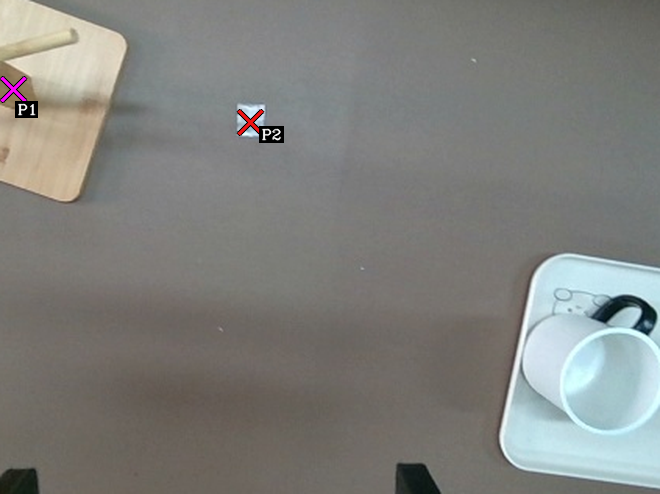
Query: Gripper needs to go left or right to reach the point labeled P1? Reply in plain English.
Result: Relative to the end effector, the point labeled P1 falls on the left.
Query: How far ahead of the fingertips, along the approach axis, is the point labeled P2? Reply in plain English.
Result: The gripper's remaining advance to be level with the point labeled P2 is 0.409 meters.
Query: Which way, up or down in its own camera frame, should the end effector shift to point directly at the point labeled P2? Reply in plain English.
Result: In the wrist camera image, pointing straight at the point labeled P2 requires the gripper to move up.
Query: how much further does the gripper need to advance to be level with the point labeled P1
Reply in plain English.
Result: Projected onto the approach axis, the distance from the fingertips to the point labeled P1 comes to 0.339 meters.
